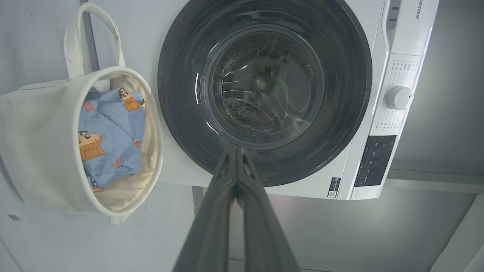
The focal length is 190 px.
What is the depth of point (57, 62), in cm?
44.1
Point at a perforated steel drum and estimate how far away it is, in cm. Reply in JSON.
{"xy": [264, 90], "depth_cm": 49.3}
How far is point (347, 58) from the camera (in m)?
0.396
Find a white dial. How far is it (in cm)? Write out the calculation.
Position in the image: (398, 98)
Edges: (393, 108), (401, 85)
Size in pixels = √((401 - 393)² + (108 - 85)²) = 24 px
Real size ≈ 5.7 cm
Depth = focal length · real size / size in pixels = 190 · 5.7 / 24 = 45.1 cm
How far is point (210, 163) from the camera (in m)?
0.505
